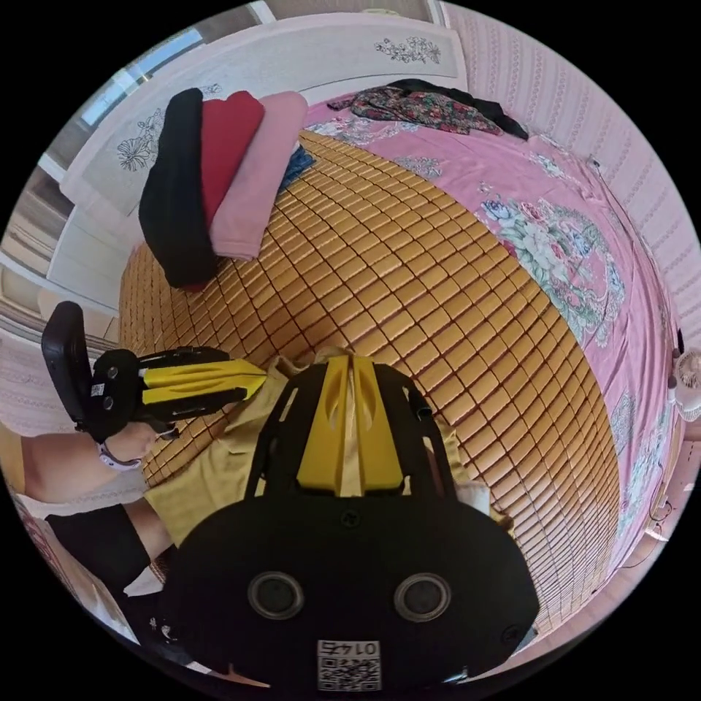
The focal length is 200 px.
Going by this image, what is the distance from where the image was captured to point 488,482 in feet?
0.530

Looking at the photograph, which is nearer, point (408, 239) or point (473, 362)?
point (473, 362)

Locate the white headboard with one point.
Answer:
(241,66)

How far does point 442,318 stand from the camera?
0.653 feet

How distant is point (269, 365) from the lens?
21.7 cm

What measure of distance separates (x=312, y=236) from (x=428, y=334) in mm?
191

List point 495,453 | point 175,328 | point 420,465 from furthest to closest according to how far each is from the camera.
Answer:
1. point 175,328
2. point 495,453
3. point 420,465

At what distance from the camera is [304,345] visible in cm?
21.5

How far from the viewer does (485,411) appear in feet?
0.579

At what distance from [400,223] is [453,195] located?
11.5cm

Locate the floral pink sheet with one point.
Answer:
(569,240)

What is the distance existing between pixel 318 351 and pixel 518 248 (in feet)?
0.979

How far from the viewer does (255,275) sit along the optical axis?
24.2cm

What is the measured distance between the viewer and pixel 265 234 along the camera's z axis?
0.255 meters

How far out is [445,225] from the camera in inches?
8.58

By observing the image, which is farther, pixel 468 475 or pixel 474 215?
pixel 474 215

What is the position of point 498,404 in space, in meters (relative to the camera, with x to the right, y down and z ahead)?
(0.150, 0.047, 0.175)

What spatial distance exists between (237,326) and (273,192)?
0.191 m

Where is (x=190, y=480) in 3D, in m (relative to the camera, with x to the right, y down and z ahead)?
(-0.231, 0.175, 0.207)
